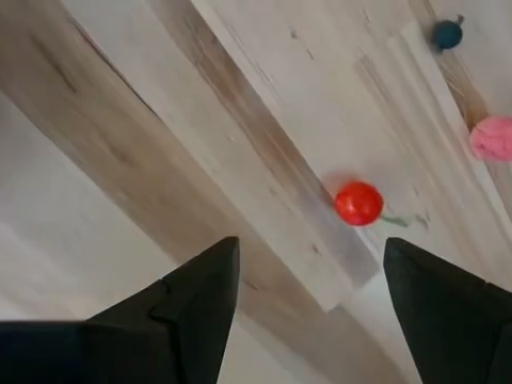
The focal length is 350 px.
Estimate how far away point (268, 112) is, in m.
0.170
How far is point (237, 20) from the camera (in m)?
0.156
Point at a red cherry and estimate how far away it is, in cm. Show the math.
Position in the image: (357, 203)
Edge pixels: (342, 187), (375, 219)
Size in the image = √((375 − 342)² + (219 − 187)²) = 46 px
Physical size ≈ 2.4 cm
Distance = focal length × physical size / size in the image = 350 × 2.4 / 46 = 18.3 cm
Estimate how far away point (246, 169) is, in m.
0.176
